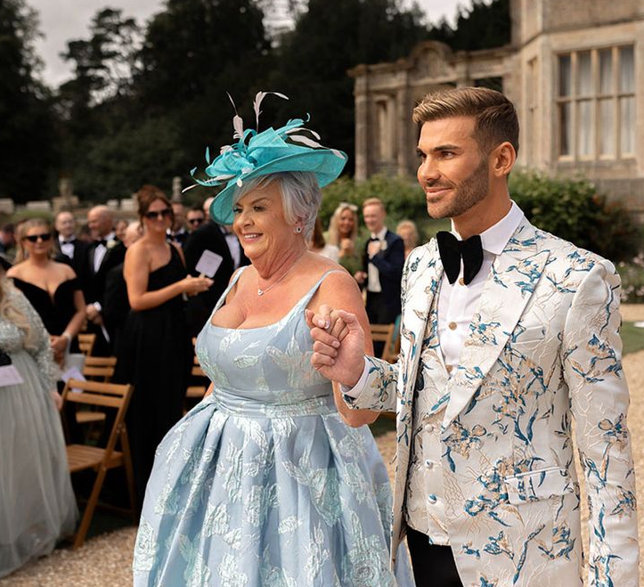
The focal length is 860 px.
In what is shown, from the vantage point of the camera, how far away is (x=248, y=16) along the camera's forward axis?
5056 cm

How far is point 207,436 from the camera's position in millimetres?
3003

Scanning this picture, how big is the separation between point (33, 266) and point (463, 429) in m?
5.18

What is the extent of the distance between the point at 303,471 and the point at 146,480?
325 centimetres

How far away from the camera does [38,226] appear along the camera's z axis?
642cm

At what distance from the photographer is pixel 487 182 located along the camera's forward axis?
2.23 meters

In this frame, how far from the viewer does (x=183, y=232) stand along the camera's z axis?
33.1 ft

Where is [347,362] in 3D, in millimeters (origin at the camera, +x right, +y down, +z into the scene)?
(70, 189, 2337)

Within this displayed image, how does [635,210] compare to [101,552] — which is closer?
[101,552]

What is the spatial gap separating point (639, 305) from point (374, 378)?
15805 mm

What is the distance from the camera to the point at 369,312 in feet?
29.4

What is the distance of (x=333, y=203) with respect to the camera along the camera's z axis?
21.5 m

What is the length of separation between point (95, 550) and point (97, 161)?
135 feet

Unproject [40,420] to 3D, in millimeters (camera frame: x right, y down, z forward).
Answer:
(-1740, 787, 5290)

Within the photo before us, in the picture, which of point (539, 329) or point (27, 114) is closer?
point (539, 329)

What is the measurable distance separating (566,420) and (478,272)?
45 centimetres

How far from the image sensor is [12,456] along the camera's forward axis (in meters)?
5.12

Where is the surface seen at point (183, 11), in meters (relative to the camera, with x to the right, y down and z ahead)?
(-8.00, -16.36, 49.57)

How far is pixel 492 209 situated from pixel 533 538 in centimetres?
85

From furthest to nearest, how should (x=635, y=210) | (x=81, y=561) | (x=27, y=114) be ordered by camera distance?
(x=27, y=114), (x=635, y=210), (x=81, y=561)

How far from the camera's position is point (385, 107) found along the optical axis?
27886 mm

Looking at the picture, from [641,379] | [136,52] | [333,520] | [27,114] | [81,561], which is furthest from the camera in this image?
[136,52]

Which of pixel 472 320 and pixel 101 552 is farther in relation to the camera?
pixel 101 552
